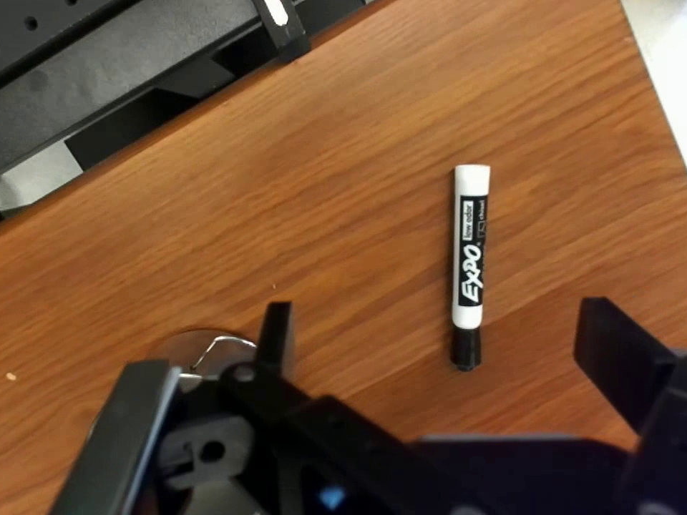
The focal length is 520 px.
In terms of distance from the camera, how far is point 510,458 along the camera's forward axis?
0.094 metres

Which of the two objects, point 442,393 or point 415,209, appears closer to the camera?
point 415,209

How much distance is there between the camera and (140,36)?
0.296 meters

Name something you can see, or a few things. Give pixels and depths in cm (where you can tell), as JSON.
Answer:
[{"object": "pot", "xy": [174, 349]}, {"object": "marker", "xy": [471, 265], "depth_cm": 30.0}]

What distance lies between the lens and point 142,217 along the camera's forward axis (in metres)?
0.302

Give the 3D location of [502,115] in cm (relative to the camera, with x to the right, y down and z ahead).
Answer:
(8.9, -8.0, 29.4)

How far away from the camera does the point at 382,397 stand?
1.094 ft

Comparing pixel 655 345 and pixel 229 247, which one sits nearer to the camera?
pixel 655 345

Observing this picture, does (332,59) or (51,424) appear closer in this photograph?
(332,59)

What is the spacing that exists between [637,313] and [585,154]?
107 mm

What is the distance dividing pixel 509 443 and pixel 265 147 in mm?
230

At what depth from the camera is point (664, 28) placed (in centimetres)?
96.8

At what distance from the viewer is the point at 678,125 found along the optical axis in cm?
101.4

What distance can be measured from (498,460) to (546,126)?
24.8 cm

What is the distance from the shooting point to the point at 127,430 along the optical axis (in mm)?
94

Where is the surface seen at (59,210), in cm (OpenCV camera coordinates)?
(-16.1, -2.7, 30.0)

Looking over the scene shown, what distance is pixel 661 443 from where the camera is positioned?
0.296 feet

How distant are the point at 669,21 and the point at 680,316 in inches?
34.80
